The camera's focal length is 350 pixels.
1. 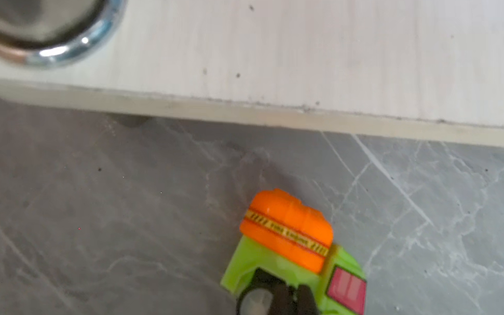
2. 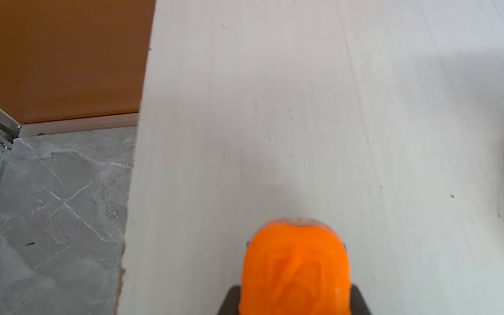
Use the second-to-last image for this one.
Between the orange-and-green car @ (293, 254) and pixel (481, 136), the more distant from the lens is the orange-and-green car @ (293, 254).
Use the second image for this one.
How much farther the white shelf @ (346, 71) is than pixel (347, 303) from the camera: 71 millimeters.
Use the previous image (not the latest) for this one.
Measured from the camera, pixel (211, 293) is 134 millimeters away.
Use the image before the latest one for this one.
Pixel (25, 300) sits 133 millimeters from the camera.
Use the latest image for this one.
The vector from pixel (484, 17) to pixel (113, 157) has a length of 516 millimeters.
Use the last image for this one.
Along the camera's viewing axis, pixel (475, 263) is 117 millimeters out.
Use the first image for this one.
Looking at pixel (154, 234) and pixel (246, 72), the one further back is pixel (154, 234).
